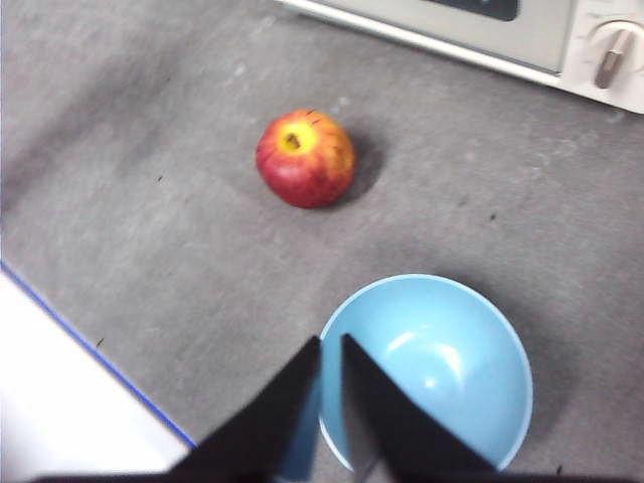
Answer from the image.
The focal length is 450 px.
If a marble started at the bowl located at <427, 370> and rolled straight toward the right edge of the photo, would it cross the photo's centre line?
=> no
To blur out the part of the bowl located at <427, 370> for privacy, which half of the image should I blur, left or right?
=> right
